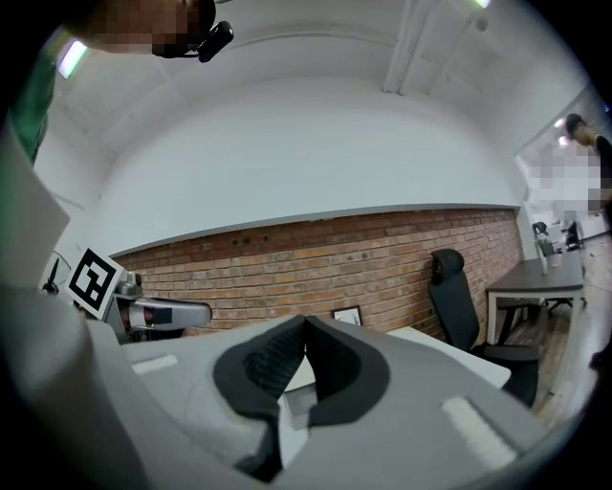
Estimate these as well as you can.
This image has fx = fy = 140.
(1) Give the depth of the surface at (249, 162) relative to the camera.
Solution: 746 mm
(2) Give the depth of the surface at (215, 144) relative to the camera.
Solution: 785 mm
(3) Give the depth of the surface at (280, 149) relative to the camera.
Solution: 761 mm
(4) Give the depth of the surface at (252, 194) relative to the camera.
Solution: 703 mm
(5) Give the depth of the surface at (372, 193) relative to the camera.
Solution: 693 mm
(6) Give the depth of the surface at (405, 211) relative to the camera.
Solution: 819 mm
